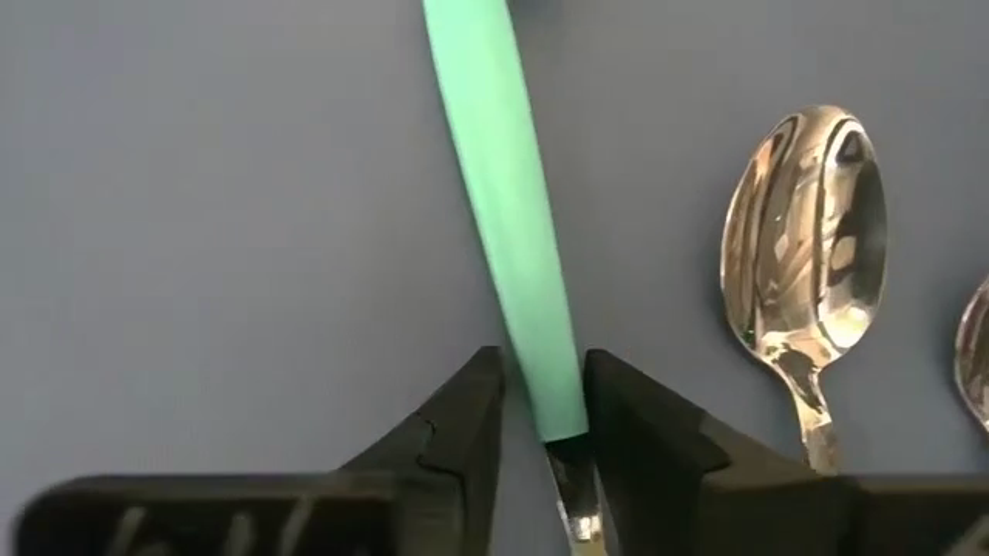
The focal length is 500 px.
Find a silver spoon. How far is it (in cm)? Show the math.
Position in the image: (805, 224)
Edge pixels: (720, 281), (879, 294)
Size in pixels = √((879 - 720)² + (294 - 281)²) = 160 px
Physical size ≈ 3.4 cm
Depth = focal length × physical size / size in pixels = 500 × 3.4 / 160 = 10.6 cm
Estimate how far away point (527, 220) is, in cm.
9.4
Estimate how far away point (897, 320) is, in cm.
11.1
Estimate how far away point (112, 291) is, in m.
0.098
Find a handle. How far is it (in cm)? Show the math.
Position in the image: (496, 172)
Edge pixels: (476, 223), (548, 207)
Size in pixels = √((548 - 476)² + (223 - 207)²) = 74 px
Physical size ≈ 1.4 cm
Depth = focal length × physical size / size in pixels = 500 × 1.4 / 74 = 9.5 cm
